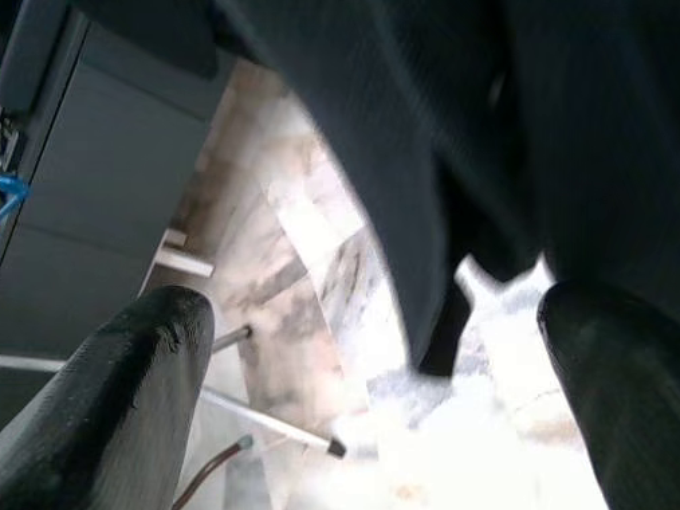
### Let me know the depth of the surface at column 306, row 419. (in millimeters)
Around 1102 millimetres.

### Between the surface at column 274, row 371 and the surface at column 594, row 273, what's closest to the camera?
The surface at column 594, row 273.

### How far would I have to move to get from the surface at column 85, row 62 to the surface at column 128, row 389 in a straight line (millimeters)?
Around 1219 millimetres.

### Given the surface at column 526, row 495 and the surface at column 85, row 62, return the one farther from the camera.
The surface at column 85, row 62.

